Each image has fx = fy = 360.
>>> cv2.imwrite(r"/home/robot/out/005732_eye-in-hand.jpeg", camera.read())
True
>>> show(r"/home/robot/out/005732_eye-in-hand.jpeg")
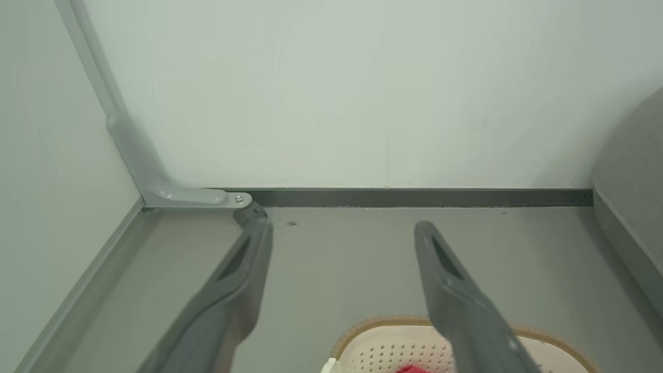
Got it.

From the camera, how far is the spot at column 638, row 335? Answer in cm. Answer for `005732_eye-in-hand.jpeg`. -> approximately 51.9 cm
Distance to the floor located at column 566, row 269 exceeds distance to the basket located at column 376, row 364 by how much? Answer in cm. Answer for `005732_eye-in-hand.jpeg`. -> approximately 19.3 cm
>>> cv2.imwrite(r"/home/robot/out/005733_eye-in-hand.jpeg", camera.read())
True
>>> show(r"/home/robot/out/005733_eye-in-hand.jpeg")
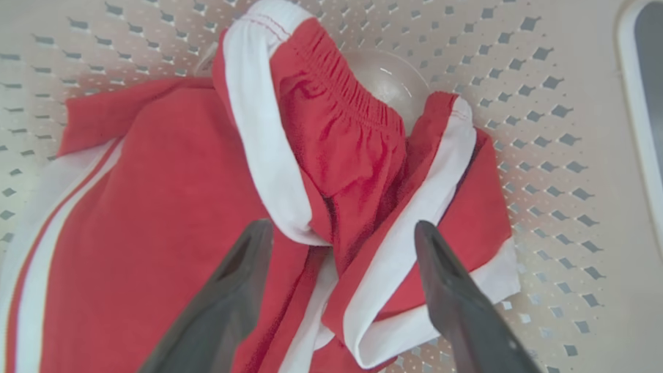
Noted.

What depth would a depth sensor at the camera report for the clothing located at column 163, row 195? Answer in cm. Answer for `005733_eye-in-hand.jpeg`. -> approximately 15.8 cm
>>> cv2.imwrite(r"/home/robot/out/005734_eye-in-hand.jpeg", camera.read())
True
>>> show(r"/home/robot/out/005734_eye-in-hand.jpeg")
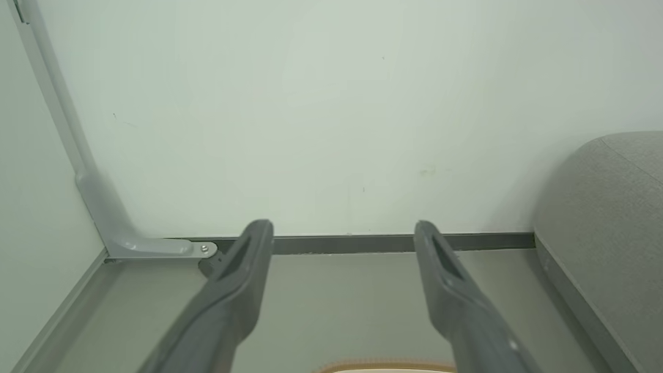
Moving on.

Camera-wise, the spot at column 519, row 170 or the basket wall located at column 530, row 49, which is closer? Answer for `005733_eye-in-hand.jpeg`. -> the basket wall located at column 530, row 49
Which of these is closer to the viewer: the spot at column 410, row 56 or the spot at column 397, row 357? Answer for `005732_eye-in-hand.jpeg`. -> the spot at column 397, row 357
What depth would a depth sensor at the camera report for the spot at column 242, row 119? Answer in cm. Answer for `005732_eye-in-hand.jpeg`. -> approximately 65.9 cm
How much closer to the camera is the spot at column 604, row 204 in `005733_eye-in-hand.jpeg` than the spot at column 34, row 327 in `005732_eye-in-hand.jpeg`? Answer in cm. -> 31.9 cm
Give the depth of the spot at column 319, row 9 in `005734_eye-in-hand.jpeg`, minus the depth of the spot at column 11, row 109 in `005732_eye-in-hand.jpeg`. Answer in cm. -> 11.9 cm
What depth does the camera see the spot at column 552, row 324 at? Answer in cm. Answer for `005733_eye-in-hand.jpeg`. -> approximately 15.3 cm
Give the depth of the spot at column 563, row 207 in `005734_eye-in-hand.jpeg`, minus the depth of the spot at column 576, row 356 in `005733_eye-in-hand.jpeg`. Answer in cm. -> 49.9 cm
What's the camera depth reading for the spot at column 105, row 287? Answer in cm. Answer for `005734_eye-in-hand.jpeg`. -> approximately 69.5 cm
